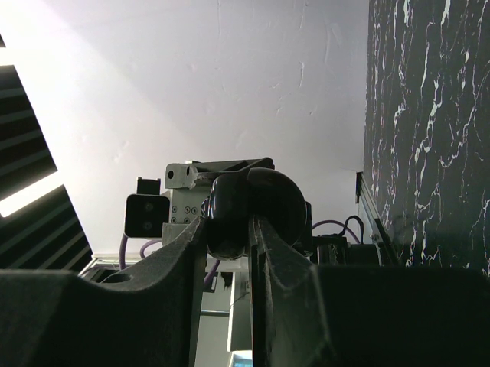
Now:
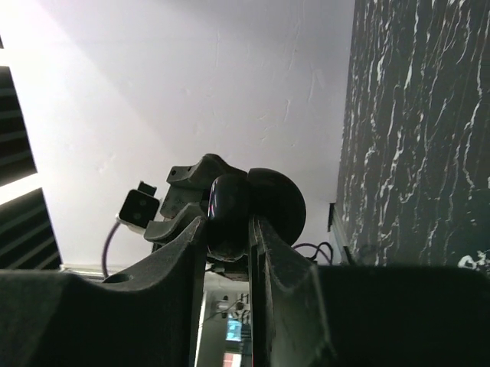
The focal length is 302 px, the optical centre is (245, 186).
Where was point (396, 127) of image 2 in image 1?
[432, 75]
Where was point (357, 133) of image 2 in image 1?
[383, 91]
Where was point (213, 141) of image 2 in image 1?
[226, 119]
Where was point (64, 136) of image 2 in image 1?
[76, 128]
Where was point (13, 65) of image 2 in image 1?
[18, 64]
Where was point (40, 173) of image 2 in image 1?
[60, 170]
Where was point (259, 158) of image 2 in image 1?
[276, 131]
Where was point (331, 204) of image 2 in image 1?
[358, 173]
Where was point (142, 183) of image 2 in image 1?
moved
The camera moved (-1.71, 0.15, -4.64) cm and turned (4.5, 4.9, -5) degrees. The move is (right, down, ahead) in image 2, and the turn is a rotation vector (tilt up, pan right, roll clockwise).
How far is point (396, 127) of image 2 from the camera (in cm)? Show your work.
Match in image 1: (432, 75)
Lens distortion: small
With the camera's turn undone = (432, 75) rotated by (-4.5, -4.9, 5) degrees = (402, 120)
Shift in y = 120 − 127 = -7 px, too small to triangulate
Depth by eye ≈ 39.0 cm
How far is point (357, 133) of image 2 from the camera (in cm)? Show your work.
Match in image 1: (383, 91)
Lens distortion: small
With the camera's turn undone = (383, 91) rotated by (-4.5, -4.9, 5) degrees = (357, 130)
Shift in y = 130 − 133 = -3 px, too small to triangulate
Depth by eye ≈ 60.0 cm
